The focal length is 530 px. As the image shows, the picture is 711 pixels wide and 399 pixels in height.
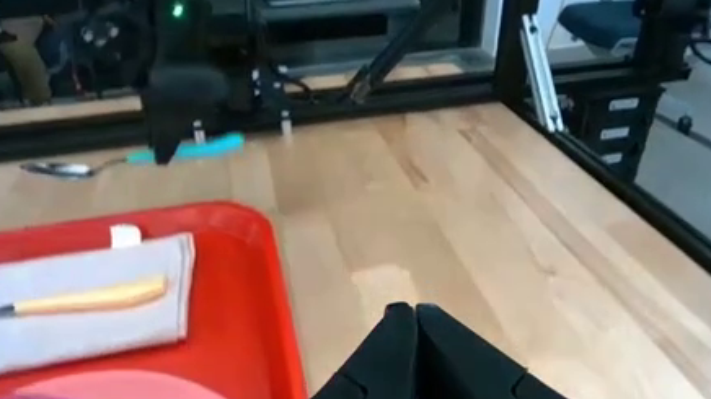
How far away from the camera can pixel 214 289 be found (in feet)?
1.37

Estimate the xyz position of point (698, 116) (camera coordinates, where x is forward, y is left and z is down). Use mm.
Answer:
(2480, -1586, -381)

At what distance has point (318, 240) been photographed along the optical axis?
1.548 feet

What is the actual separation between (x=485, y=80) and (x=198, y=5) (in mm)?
452

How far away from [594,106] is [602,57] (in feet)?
0.33

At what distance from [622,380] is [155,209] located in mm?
401

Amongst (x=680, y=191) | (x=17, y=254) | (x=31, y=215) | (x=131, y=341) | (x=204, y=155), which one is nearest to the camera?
(x=131, y=341)

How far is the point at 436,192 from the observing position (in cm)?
53.7

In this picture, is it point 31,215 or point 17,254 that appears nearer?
point 17,254

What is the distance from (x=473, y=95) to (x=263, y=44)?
287mm

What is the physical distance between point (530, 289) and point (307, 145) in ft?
1.07

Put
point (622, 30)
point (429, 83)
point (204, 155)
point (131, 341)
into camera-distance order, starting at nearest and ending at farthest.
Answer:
point (131, 341), point (204, 155), point (429, 83), point (622, 30)

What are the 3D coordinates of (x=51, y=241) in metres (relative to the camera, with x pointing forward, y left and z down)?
(0.458, 0.268, 0.038)

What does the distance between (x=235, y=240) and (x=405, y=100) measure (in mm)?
339

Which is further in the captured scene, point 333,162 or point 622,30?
point 622,30

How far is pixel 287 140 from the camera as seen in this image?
65.2 cm

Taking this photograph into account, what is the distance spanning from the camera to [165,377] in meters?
0.32

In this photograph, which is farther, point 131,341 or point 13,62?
point 13,62

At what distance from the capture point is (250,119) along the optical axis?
0.67m

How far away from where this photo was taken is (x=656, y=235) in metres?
0.47

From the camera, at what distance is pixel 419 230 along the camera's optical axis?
481 mm

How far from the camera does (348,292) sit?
0.41 m

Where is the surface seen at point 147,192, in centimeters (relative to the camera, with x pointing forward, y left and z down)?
(55.0, 21.7, -0.6)
